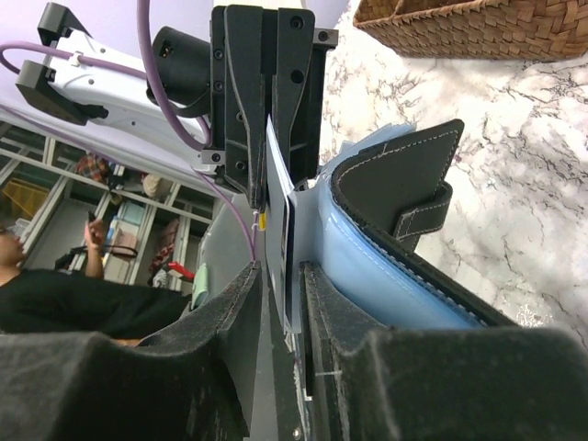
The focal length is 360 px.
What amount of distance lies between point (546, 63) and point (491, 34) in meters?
0.048

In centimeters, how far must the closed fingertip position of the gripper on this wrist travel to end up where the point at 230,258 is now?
72.5

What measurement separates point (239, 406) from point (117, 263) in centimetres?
250.9

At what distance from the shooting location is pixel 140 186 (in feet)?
8.822

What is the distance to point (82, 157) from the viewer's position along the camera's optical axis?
8.280 ft

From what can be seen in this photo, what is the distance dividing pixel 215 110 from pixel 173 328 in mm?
184

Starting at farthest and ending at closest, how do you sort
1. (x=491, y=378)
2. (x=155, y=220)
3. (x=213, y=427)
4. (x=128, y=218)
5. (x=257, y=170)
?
(x=155, y=220), (x=128, y=218), (x=257, y=170), (x=213, y=427), (x=491, y=378)

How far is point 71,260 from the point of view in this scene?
7.245 feet

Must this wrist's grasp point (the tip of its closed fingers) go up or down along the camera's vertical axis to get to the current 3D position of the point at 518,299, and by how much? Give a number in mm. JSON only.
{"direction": "down", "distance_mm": 31}

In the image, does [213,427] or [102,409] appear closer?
[102,409]

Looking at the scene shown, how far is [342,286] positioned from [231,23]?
16.3 centimetres

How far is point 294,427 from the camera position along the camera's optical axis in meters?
0.410

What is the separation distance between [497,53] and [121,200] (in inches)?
112.29

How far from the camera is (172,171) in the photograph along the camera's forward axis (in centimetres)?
92.5

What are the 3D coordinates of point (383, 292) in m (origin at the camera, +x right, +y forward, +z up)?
(0.024, 0.100, -0.019)

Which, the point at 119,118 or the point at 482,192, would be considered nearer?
the point at 482,192

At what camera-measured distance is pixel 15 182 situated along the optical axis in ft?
7.812

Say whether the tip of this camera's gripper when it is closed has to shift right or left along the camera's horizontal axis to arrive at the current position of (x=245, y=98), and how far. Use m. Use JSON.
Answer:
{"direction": "left", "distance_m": 0.021}

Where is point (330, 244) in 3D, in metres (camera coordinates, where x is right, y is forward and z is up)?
(0.011, 0.119, -0.007)

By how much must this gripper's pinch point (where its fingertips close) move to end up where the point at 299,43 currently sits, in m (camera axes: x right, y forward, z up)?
(0.007, 0.052, 0.120)

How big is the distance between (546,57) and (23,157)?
2978 millimetres

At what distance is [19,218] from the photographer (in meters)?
2.274

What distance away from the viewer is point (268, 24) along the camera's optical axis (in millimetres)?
203

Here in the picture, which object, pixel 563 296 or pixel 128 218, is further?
pixel 128 218

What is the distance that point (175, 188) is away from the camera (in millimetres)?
2723

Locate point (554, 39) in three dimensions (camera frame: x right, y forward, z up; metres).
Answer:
(0.177, 0.245, 0.126)

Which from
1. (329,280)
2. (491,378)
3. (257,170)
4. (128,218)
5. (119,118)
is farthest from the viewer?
(128,218)
